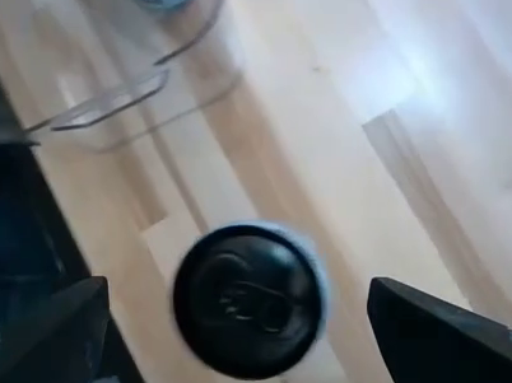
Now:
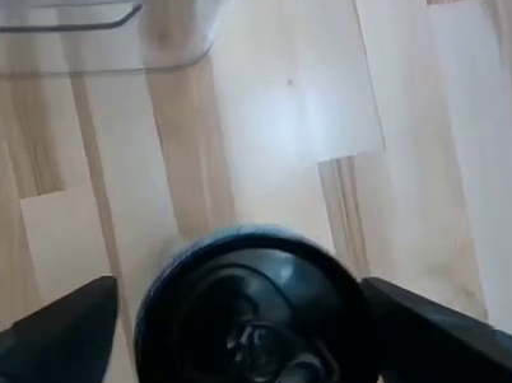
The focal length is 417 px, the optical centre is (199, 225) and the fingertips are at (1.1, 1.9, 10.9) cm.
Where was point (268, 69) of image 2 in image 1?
[293, 63]
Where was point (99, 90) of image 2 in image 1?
[172, 135]
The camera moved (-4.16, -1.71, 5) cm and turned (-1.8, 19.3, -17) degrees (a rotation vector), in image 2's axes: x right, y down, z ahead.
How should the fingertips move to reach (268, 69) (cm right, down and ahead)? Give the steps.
Match in image 1: (293, 63)
Lens distortion: small
With the camera's turn undone = (293, 63) rotated by (1.8, -19.3, 17) degrees = (197, 67)
Parallax in x = 197 − 268 = -71 px
Pixels from centre = 197 − 199 = -2 px
Depth = (focal length × move right − pixels from centre × move ahead) / parallax = (417 × (-4.16) − (-2) × 5) / (-71) = (-1734.72 − (-10)) / (-71) = -1724.72 / (-71) = 24.3 cm
Right of the camera = (x − centre x) × depth / focal length = (268 − 199) × 24.3 / 417 = 4.0 cm
Down from the camera = (y − centre y) × depth / focal length = (69 − 225) × 24.3 / 417 = -9.1 cm
Offset = (right, down, depth) − fingertips = (4.0, -9.1, 24.3) − (1.1, 1.9, 10.9) = (2.9, -11.0, 13.4) cm
Would closing now pinch that exact spot? no
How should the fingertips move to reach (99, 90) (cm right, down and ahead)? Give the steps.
Match in image 1: (172, 135)
Lens distortion: small
With the camera's turn undone = (172, 135) rotated by (1.8, -19.3, 17) degrees = (57, 88)
Parallax in x = 57 − 99 = -42 px
Pixels from centre = 57 − 199 = -142 px
Depth = (focal length × move right − pixels from centre × move ahead) / parallax = (417 × (-4.16) − (-142) × 5) / (-42) = (-1734.72 − (-710)) / (-42) = -1024.72 / (-42) = 24.4 cm
Right of the camera = (x − centre x) × depth / focal length = (99 − 199) × 24.4 / 417 = -5.9 cm
Down from the camera = (y − centre y) × depth / focal length = (90 − 225) × 24.4 / 417 = -7.9 cm
Offset = (right, down, depth) − fingertips = (-5.9, -7.9, 24.4) − (1.1, 1.9, 10.9) = (-7.0, -9.8, 13.5) cm
Would closing now pinch that exact spot? no
